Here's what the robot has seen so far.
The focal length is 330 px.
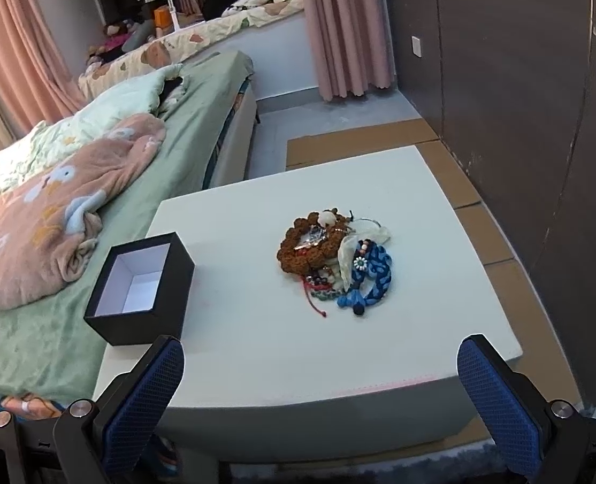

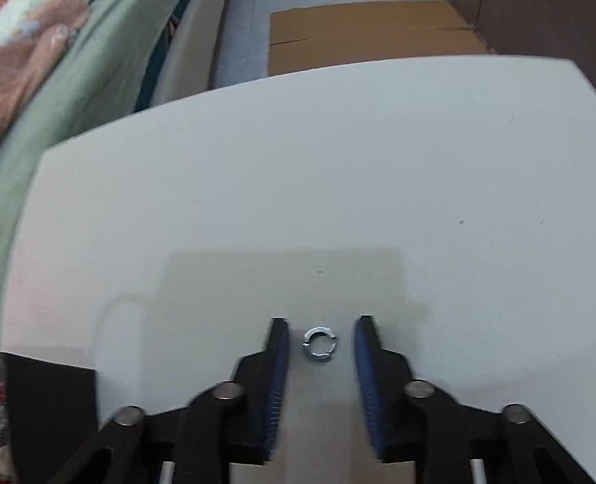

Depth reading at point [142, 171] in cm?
18.1 centimetres

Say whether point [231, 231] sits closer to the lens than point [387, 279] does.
no

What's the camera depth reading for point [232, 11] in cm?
107.3 centimetres

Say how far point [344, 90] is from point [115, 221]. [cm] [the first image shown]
146.8 centimetres

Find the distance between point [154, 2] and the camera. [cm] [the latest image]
44.8 centimetres

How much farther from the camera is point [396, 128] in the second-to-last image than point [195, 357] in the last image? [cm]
128.4 centimetres

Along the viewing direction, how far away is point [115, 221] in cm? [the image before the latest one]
55.3 centimetres

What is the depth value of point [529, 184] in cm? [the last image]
13.4 centimetres

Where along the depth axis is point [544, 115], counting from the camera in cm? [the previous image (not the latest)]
52.5 centimetres

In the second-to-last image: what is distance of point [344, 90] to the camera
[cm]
164.4 centimetres

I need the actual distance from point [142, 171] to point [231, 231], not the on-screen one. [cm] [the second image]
7.9 centimetres

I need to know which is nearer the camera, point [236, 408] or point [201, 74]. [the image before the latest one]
point [236, 408]

